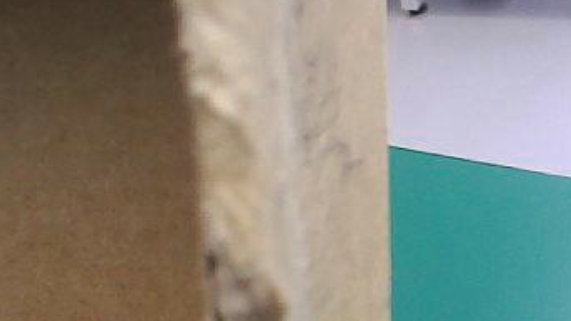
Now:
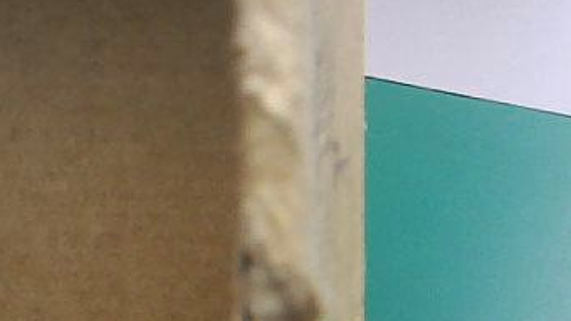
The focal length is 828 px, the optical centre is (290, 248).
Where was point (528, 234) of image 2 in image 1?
[553, 267]
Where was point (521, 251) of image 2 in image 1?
[547, 279]
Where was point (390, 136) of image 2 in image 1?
[444, 196]
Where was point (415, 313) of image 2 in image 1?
out of view
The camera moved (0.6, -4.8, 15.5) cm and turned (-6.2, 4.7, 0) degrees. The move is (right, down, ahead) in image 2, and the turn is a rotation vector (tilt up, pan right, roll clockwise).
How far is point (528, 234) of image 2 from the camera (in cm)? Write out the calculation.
Same point in image 1: (553, 267)
Lens distortion: small
Without the rotation = (553, 267) rotated by (6.2, -4.7, 0) degrees = (481, 178)
Parallax in y = 178 - 234 = -56 px
Pixels from centre = 178 - 248 = -70 px
Depth = (focal length * move down - pixels from centre * move ahead) / parallax = (828 * (-4.8) - (-70) * 15.5) / (-56) = (-3974.4 - (-1085)) / (-56) = -2889.4 / (-56) = 51.6 cm
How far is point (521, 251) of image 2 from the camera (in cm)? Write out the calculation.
Same point in image 1: (547, 279)
Lens distortion: small
Without the rotation = (547, 279) rotated by (6.2, -4.7, 0) degrees = (475, 190)
Parallax in y = 190 - 251 = -61 px
Pixels from centre = 190 - 248 = -58 px
Depth = (focal length * move down - pixels from centre * move ahead) / parallax = (828 * (-4.8) - (-58) * 15.5) / (-61) = (-3974.4 - (-899)) / (-61) = -3075.4 / (-61) = 50.4 cm
